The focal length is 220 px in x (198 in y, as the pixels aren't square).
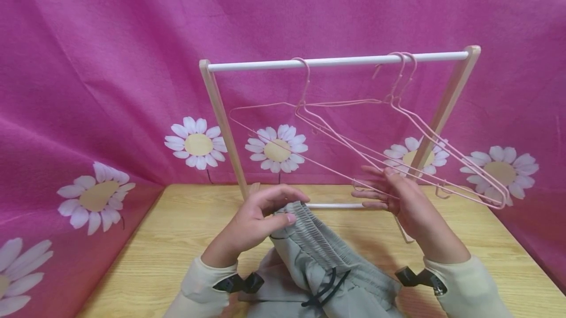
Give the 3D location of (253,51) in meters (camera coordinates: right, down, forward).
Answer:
(-0.058, -0.263, 0.485)

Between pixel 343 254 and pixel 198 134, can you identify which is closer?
pixel 343 254

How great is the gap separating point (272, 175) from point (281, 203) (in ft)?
1.152

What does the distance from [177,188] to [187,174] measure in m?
0.072

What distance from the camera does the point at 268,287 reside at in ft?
1.500

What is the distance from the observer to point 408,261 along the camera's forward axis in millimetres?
508

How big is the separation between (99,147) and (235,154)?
273 millimetres

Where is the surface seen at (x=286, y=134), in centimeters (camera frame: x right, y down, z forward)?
(2.0, -7.9, 63.2)

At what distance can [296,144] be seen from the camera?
648 mm

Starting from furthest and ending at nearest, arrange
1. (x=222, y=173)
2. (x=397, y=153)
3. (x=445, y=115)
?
(x=222, y=173) > (x=397, y=153) > (x=445, y=115)

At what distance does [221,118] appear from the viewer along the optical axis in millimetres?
438

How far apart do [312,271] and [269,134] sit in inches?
15.39

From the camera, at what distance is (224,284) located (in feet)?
1.090

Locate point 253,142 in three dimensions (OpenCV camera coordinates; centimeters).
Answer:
(-7.5, -5.3, 64.2)

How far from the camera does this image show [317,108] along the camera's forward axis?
0.576m

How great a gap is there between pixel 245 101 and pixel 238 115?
0.057 meters

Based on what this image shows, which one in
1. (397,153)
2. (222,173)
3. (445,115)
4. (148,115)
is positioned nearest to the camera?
(445,115)

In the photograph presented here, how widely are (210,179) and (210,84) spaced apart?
1.384 ft

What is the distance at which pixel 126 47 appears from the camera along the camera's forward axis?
0.451 m

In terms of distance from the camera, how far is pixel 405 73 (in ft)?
1.180

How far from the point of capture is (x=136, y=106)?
0.522m

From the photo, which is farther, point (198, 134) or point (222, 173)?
point (222, 173)

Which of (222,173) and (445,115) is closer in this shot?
(445,115)
